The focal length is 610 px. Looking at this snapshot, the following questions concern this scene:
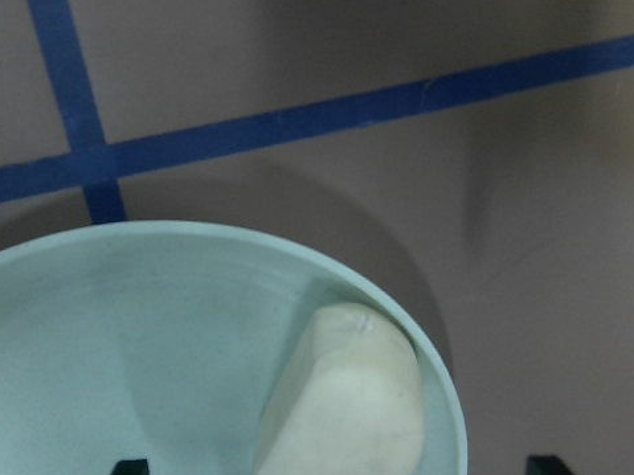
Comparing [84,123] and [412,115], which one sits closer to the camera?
[84,123]

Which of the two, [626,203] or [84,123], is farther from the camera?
[626,203]

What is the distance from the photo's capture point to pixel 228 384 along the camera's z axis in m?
0.200

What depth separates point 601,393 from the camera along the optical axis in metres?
0.245

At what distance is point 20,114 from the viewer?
160mm

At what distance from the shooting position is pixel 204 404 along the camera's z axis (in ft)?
0.657

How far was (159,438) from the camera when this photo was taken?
0.658 feet

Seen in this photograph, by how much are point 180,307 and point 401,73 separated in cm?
9.6

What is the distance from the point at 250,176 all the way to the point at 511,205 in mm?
88

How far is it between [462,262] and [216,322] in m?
0.085

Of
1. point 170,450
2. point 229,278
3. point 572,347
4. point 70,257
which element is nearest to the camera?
point 70,257

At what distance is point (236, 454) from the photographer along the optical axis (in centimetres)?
21.0

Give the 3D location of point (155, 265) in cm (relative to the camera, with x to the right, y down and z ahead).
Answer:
(-4.6, 0.8, 17.3)

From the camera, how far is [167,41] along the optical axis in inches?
6.43

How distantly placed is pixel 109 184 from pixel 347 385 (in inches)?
3.42

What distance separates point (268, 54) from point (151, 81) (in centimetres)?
3.3

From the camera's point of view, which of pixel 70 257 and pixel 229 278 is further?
pixel 229 278

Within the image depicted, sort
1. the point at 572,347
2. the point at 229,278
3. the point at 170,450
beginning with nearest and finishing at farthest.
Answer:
the point at 229,278
the point at 170,450
the point at 572,347

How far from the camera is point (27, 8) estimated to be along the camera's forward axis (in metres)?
0.153

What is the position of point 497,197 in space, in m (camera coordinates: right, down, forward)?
(0.059, -0.013, 0.204)

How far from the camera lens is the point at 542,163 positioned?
203 mm

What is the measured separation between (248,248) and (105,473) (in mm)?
98

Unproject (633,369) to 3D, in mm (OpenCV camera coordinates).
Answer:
(124, 52, 244)
